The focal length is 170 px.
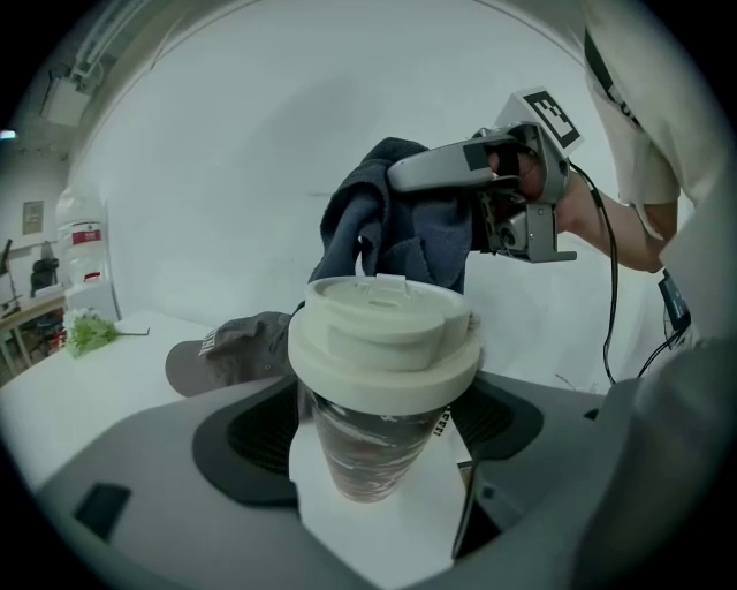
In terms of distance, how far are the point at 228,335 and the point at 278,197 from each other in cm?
29.5

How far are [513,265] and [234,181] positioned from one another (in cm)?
68.9

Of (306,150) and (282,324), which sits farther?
(306,150)

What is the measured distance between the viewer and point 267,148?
29.3 centimetres

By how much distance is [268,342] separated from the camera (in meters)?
0.20

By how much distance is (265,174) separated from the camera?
0.31 metres

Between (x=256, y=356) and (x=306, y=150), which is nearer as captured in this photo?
(x=256, y=356)

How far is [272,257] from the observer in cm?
35.4

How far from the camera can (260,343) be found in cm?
20.2

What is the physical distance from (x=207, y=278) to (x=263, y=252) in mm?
203

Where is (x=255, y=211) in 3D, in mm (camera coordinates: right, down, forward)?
(-259, -181, 330)

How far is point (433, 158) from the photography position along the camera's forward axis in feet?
0.35

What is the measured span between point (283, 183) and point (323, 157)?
0.10 m

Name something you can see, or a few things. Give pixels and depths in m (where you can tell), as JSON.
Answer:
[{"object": "cloth", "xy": [392, 225]}, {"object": "cream lid", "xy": [384, 345]}, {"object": "dark grey cap", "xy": [229, 345], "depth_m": 0.181}]

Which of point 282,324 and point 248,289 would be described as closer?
point 282,324

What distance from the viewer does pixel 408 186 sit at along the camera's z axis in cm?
11.8

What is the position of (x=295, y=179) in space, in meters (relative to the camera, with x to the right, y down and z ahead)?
(-0.157, -0.238, 0.313)

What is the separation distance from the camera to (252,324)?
0.20 m
